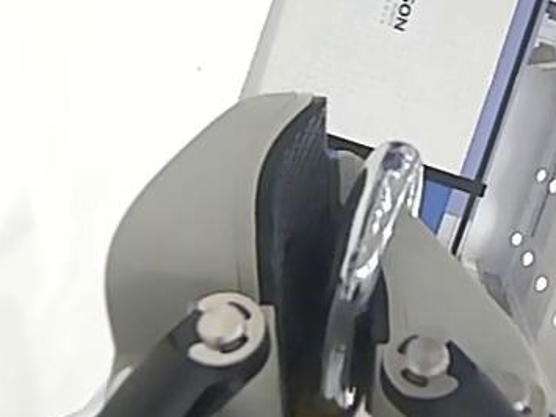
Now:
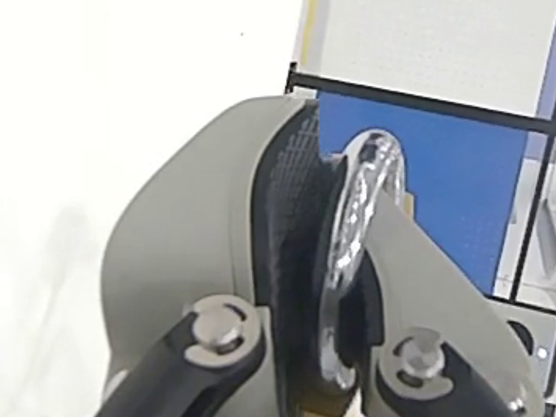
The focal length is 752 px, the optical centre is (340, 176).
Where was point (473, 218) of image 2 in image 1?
hidden
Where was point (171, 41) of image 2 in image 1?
[136, 69]
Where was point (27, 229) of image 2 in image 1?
out of view
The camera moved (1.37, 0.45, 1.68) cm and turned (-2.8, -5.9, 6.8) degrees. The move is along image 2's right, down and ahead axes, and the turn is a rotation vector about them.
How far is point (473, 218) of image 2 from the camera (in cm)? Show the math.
Same point in image 1: hidden, so can't triangulate
Depth by eye ~ 307.1 cm
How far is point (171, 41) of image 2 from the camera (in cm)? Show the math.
Same point in image 1: (136, 69)
Lens distortion: small
Corrected for the turn = (136, 69) rotated by (2.8, 5.9, -6.8) degrees = (203, 54)
Disparity in x = 203 - 171 = 32 px
Pixels from centre = 203 - 340 = -137 px
Depth = (focal length * move right - pixels from centre * move ahead) / disparity = (752 * 1.37 - (-137) * 1.68) / 32 = (1030.24 - (-230.16)) / 32 = 1260.4 / 32 = 39.4 cm
